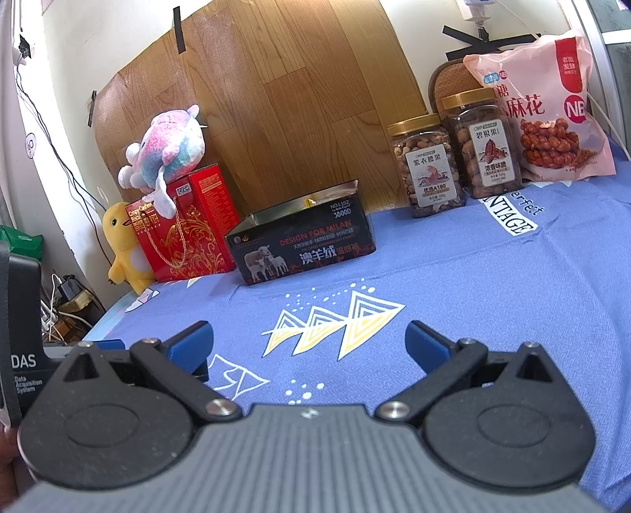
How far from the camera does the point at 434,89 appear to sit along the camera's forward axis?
43.0 centimetres

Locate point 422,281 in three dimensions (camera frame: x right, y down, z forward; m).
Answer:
(0.116, 0.030, 0.279)

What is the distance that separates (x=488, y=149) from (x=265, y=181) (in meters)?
0.427

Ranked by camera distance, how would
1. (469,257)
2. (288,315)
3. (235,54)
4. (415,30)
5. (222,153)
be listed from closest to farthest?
1. (469,257)
2. (288,315)
3. (415,30)
4. (235,54)
5. (222,153)

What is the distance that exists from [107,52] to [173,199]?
1.693ft

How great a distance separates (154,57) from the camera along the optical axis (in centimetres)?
49.7

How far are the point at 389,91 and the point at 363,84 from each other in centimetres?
4.8

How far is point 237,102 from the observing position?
0.522m

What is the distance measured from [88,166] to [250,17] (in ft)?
2.064

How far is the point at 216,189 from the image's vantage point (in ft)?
1.785

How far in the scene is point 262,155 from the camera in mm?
567

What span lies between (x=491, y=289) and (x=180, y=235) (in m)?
0.522

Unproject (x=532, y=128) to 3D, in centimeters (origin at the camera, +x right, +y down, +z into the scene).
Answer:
(34.9, -19.3, 32.5)

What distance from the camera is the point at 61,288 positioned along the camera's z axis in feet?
2.037

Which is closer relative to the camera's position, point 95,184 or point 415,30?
point 415,30

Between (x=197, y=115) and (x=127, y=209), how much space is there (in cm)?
25.3

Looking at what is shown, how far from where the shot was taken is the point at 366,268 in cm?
35.3

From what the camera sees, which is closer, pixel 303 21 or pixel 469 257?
pixel 469 257

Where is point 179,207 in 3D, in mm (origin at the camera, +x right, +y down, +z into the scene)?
(-238, -84, 508)

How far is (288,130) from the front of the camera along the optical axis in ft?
1.742

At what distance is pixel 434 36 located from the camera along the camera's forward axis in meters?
0.389

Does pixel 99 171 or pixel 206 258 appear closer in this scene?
pixel 206 258

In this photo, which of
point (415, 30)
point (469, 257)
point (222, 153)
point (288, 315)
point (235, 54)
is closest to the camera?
point (469, 257)
